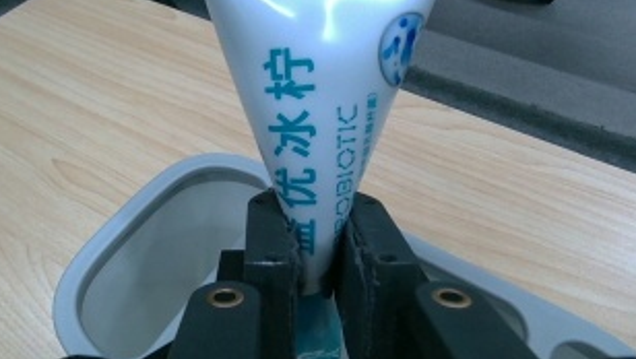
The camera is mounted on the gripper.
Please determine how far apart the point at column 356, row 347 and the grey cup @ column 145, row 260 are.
~8.6 centimeters

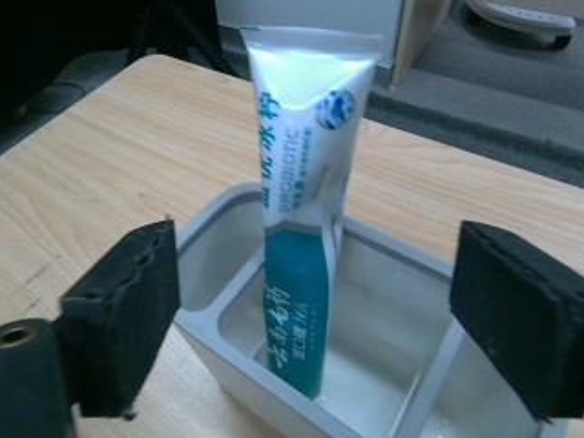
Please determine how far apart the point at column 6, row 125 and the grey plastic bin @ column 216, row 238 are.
~158.9 centimeters

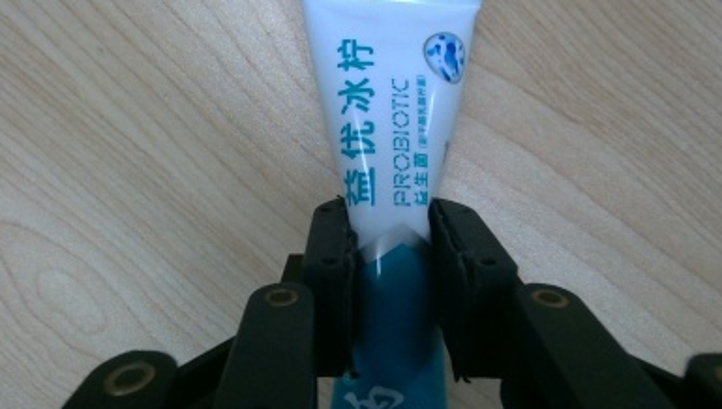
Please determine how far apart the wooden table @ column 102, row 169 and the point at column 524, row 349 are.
~11.8 centimeters

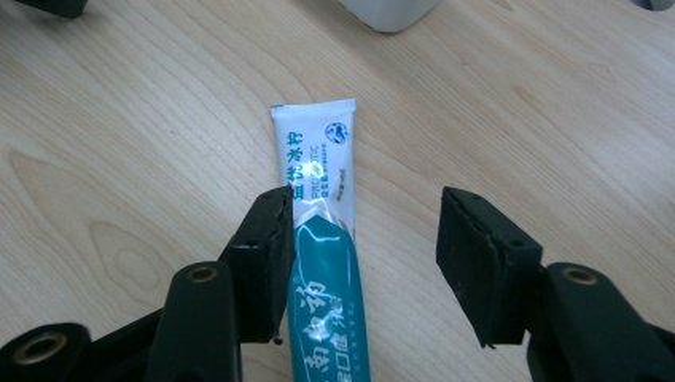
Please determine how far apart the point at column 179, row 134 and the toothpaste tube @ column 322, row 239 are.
~9.9 centimeters

